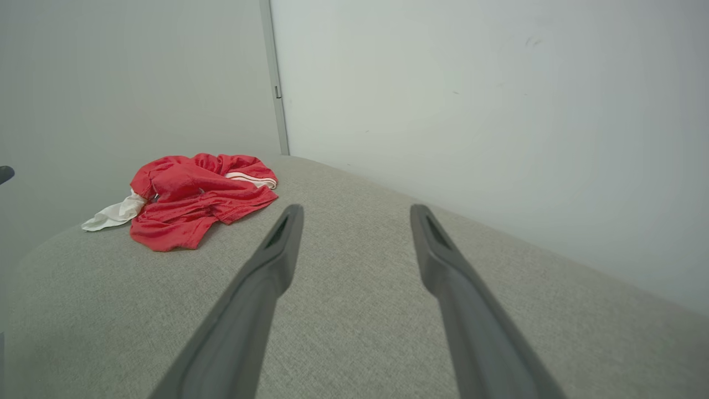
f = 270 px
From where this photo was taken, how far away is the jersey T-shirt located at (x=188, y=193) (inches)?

Approx. 14.8 in

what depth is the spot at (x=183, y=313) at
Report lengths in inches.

Approx. 10.2 in

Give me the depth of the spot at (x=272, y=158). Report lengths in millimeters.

Approx. 636 mm

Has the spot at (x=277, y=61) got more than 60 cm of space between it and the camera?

Yep

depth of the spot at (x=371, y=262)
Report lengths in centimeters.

Approx. 31.3 cm

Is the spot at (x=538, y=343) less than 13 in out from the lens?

Yep

